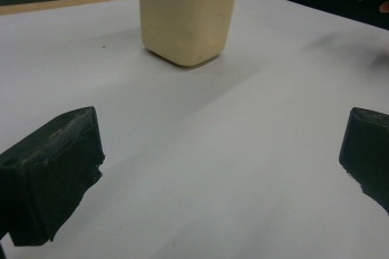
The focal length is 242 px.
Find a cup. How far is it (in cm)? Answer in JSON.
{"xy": [185, 25], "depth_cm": 22.9}
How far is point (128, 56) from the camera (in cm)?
26.9
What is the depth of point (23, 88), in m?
0.198
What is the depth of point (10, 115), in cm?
17.2
